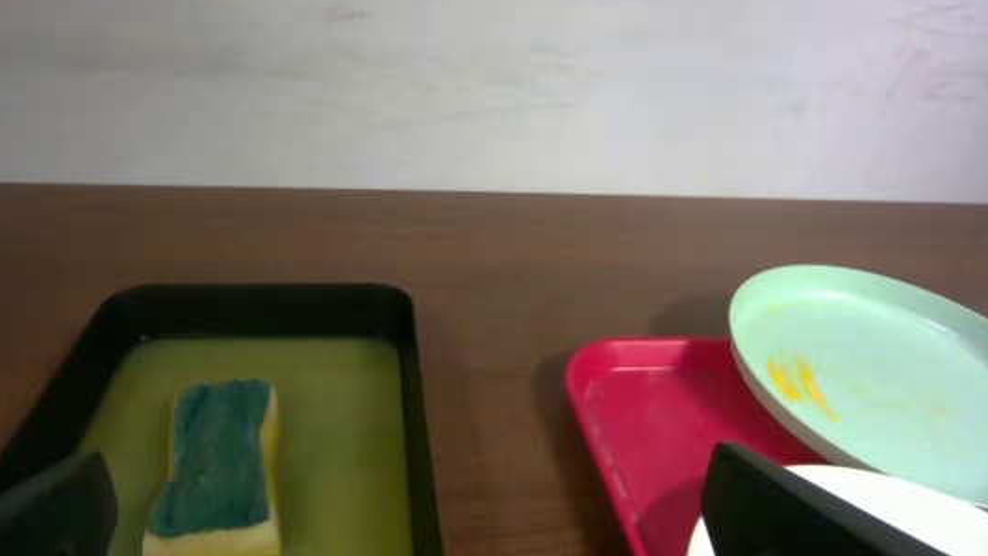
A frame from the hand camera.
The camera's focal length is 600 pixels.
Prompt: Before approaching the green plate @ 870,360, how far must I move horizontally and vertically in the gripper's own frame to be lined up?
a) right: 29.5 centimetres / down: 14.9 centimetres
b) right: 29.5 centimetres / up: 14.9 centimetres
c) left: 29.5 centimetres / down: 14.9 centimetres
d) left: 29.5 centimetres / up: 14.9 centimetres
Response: a

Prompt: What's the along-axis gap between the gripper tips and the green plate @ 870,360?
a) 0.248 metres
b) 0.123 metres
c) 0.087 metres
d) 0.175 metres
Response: a

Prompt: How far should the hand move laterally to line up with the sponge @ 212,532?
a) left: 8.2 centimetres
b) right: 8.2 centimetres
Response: a

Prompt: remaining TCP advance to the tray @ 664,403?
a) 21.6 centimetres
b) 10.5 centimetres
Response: a

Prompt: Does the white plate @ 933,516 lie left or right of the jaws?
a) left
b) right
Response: b

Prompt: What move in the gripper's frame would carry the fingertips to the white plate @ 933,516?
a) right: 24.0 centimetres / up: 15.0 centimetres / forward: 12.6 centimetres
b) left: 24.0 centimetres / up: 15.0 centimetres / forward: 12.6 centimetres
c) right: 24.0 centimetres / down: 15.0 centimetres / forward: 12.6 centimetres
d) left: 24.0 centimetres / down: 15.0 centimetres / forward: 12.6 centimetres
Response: c

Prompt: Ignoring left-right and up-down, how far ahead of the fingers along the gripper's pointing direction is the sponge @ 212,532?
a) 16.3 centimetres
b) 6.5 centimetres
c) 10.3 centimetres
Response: c

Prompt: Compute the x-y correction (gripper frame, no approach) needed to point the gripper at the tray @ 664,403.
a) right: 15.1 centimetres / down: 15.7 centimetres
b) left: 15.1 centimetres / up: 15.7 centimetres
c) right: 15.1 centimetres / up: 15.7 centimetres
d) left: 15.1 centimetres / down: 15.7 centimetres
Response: a

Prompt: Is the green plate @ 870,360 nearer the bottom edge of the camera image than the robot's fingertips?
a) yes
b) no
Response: b

